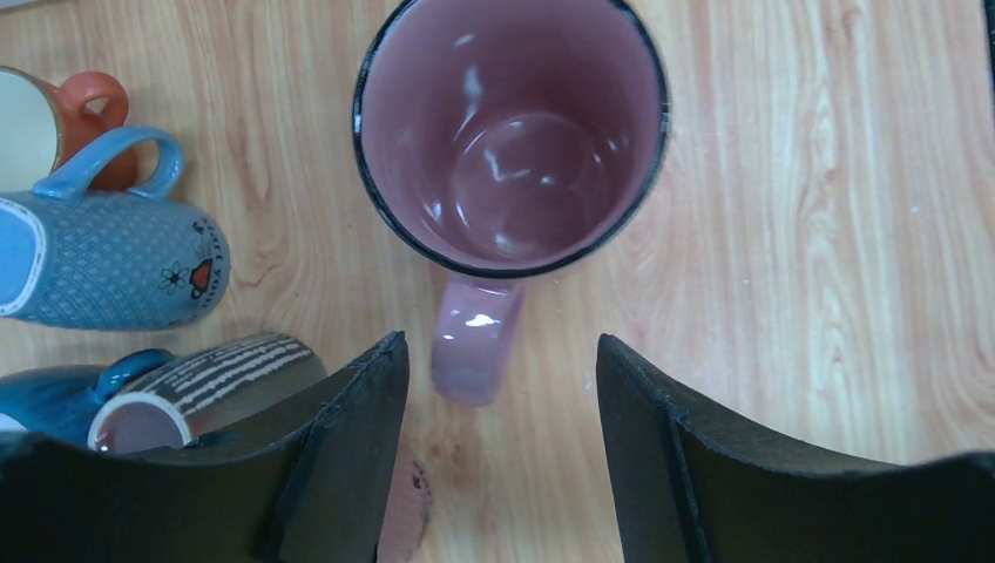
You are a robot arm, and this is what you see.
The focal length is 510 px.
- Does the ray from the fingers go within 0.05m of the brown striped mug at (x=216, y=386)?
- no
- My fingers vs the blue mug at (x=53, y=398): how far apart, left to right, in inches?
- 7.9in left
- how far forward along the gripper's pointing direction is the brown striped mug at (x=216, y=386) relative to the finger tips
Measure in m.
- 0.013m
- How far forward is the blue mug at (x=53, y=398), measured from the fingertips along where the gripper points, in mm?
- 20mm
